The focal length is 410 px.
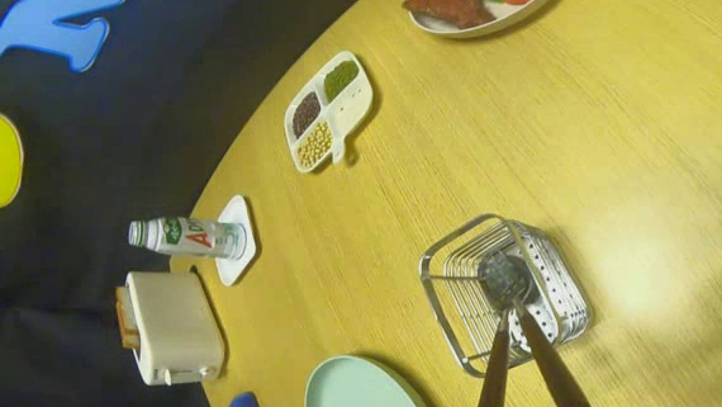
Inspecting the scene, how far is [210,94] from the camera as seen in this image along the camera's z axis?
0.715m

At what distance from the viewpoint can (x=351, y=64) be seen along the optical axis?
0.580m

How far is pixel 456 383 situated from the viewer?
345 millimetres

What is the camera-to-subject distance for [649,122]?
27.9 cm

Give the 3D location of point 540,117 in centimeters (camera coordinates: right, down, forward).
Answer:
(16.2, -9.9, 35.5)

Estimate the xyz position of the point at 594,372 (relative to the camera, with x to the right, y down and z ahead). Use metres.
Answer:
(0.178, 0.154, 0.257)

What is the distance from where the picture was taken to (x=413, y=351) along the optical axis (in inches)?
15.32

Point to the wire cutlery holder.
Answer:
(507, 289)

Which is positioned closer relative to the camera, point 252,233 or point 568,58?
point 568,58

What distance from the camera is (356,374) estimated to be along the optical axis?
42.3 centimetres

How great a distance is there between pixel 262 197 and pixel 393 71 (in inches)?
12.06

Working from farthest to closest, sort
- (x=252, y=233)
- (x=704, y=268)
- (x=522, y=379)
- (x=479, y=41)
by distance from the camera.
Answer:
1. (x=252, y=233)
2. (x=479, y=41)
3. (x=522, y=379)
4. (x=704, y=268)

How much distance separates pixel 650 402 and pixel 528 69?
1.252 ft

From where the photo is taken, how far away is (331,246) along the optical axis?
513 millimetres

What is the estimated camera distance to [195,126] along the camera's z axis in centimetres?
75.7

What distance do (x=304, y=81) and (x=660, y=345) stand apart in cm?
67.2

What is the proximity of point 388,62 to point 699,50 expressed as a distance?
387mm

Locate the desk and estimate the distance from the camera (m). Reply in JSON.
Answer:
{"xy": [709, 156], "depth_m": 0.234}

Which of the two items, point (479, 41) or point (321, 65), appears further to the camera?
point (321, 65)
